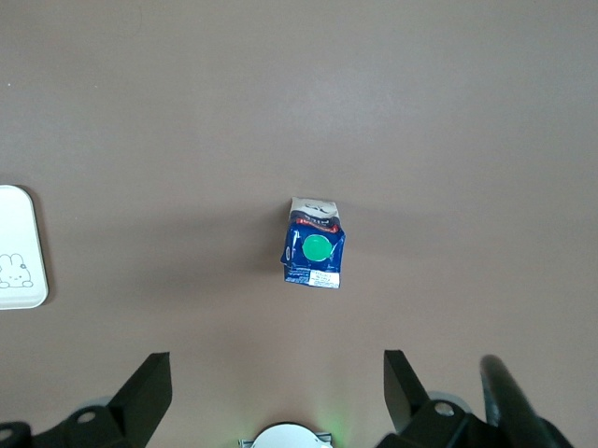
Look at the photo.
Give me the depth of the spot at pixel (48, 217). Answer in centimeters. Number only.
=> 62.3
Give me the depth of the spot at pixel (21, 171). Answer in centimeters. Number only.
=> 60.6
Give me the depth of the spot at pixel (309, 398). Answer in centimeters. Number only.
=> 71.3
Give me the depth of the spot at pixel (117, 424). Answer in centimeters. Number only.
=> 10.5
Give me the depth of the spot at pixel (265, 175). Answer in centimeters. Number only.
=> 62.0
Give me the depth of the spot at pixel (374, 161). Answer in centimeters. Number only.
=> 62.1
